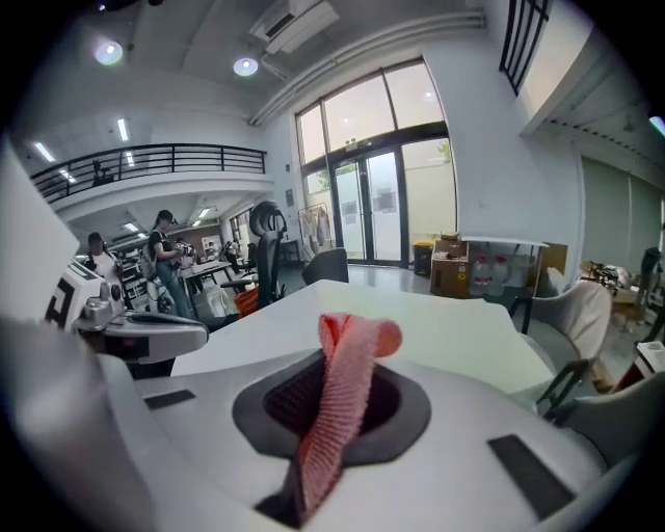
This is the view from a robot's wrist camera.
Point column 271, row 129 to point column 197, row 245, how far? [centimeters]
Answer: 440.9 centimeters
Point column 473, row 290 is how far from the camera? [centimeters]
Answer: 175.1 centimeters
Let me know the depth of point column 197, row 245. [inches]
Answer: 167.0 inches
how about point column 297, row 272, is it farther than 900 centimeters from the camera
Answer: nope
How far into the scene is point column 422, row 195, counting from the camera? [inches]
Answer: 99.7 inches
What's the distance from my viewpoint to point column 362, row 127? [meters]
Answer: 2.648 meters
